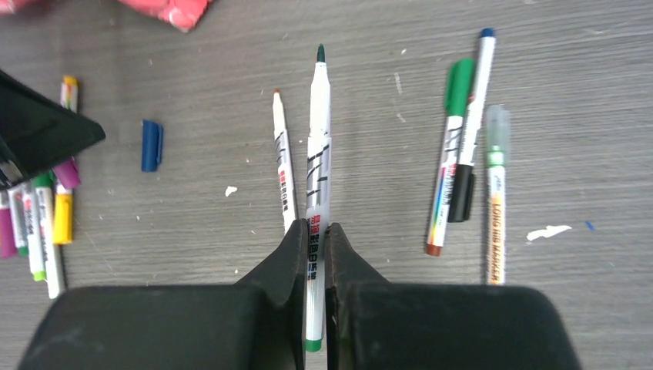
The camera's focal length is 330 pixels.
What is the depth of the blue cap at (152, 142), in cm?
26.3
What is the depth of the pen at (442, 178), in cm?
23.2
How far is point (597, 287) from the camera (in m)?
0.222
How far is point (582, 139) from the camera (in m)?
0.229
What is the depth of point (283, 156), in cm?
24.7
